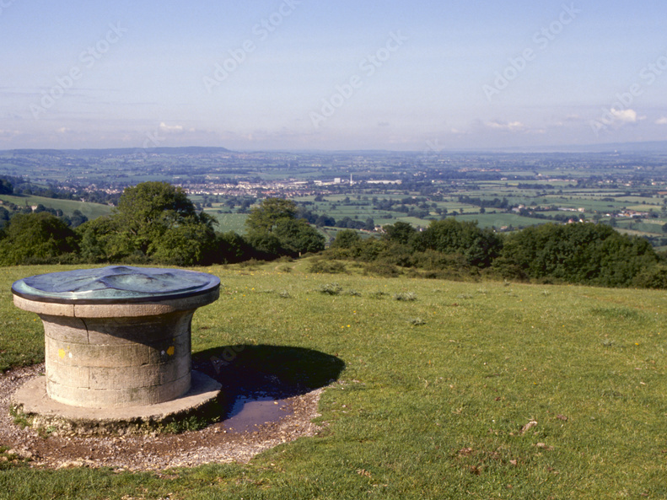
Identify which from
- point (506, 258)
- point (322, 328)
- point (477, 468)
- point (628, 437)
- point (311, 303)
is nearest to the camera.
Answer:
point (477, 468)

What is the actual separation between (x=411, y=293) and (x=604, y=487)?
14544 mm

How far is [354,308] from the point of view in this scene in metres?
17.7

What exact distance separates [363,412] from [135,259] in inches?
1261

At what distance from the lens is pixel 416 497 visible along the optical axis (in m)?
6.49

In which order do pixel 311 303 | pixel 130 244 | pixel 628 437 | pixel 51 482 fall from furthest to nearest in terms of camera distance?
pixel 130 244, pixel 311 303, pixel 628 437, pixel 51 482

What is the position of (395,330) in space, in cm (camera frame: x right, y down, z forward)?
(168, 222, 1538)

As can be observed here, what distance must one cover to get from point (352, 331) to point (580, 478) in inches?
323

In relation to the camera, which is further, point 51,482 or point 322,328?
point 322,328

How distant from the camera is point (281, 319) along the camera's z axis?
1596 centimetres

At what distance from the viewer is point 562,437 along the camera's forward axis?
8.74 meters

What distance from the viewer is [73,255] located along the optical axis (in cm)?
3944

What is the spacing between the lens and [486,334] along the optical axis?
15.5m

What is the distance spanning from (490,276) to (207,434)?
40451 mm

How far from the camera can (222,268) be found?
1311 inches

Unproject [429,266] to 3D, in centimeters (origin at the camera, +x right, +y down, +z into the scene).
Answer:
(743, 126, 4354)

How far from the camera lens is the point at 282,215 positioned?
69409 millimetres

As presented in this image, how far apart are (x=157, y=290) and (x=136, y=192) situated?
1566 inches

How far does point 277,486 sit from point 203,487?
884 millimetres

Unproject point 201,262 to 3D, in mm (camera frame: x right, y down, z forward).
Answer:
(-10491, 1022, 43381)

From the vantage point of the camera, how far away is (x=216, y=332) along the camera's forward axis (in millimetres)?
14431

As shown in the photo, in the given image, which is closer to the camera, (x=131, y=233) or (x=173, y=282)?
(x=173, y=282)

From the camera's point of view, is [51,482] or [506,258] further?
[506,258]
